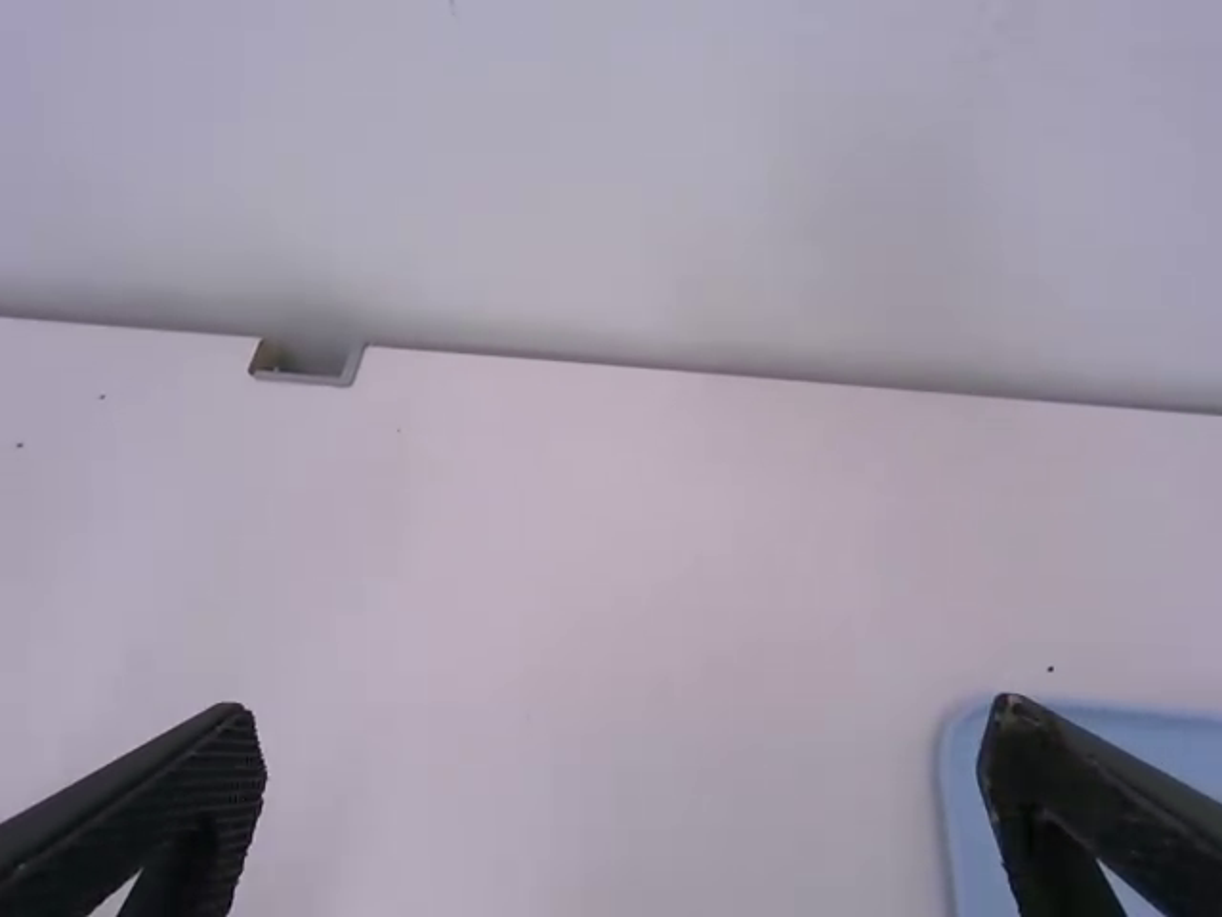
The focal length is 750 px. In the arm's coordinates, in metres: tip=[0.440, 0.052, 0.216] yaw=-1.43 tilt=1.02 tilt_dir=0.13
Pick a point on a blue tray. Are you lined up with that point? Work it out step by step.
Blue tray: at (1177, 744)
Spot straight below the gripper: (614, 879)
Offset right in the picture: about 0.257 m
Offset up in the picture: about 0.051 m
Picture right, in the arm's axes = (cos(yaw), sin(yaw)) = (cos(-1.43), sin(-1.43)) = (0.140, -0.990)
Picture up, in the arm's axes = (-sin(yaw), cos(yaw)) = (0.990, 0.140)
Move = offset right * picture right + offset up * picture up = 0.257 * (0.140, -0.990) + 0.051 * (0.990, 0.140) = (0.086, -0.247) m
New position = tip + move = (0.440, 0.052) + (0.086, -0.247) = (0.526, -0.195) m
Length of the move = sqrt(0.086^2 + (-0.247)^2) = 0.262 m
Lined up (within 0.02 m)? 0.262 >= 0.02, so no
